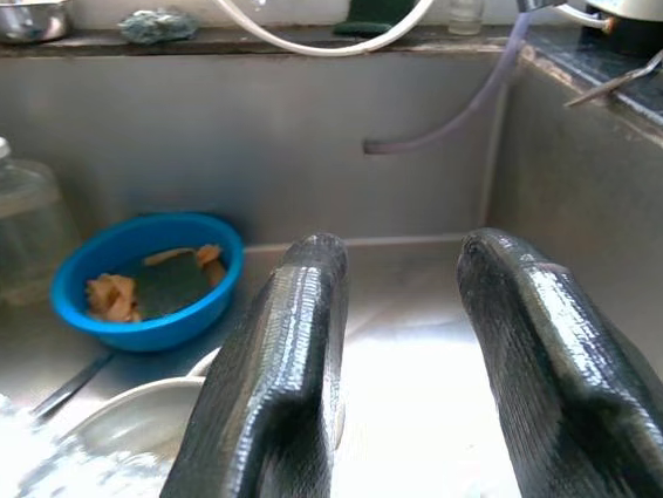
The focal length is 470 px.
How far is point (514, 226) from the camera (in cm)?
45.1
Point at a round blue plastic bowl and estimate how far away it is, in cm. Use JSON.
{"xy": [122, 245], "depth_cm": 45.7}
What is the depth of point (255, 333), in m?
0.06
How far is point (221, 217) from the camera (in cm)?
49.7
